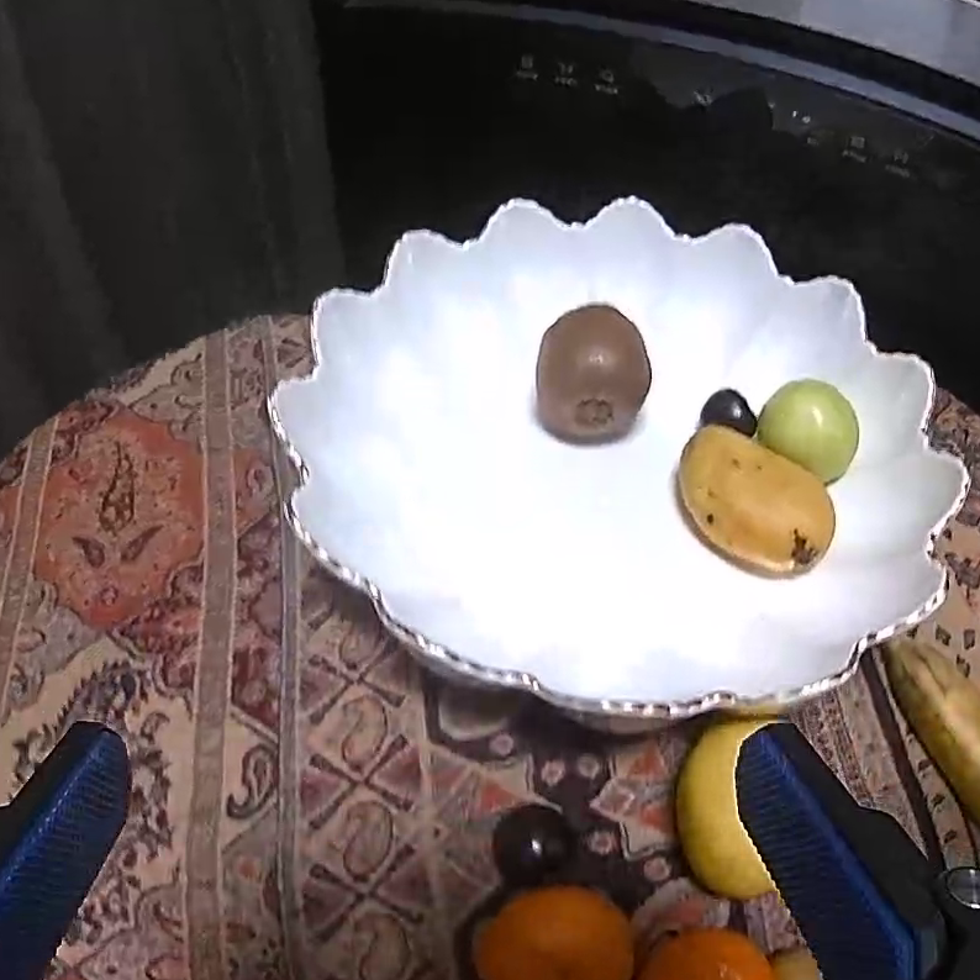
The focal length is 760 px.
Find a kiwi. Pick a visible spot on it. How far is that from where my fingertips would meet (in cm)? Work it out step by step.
Where the fingertips would meet: at (430, 713), depth ≈ 13.1 cm
Kiwi: at (594, 375), depth ≈ 32.0 cm
Forward = object depth − fingertip depth = 32.0 − 13.1 = 18.9 cm
Right of the fingertips ≈ 7.1 cm
Down from the fingertips ≈ -9.5 cm
Total distance = √(forward² + right² + down²) = √(18.9² + 7.1² + (-9.5)²) = 22.3 cm
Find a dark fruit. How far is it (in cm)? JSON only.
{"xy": [532, 841], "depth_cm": 22.9}
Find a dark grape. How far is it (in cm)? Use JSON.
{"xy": [727, 412], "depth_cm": 33.0}
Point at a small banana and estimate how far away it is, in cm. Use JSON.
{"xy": [958, 733], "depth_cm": 23.2}
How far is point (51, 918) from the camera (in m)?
0.077
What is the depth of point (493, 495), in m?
0.338
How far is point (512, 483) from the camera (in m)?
0.341
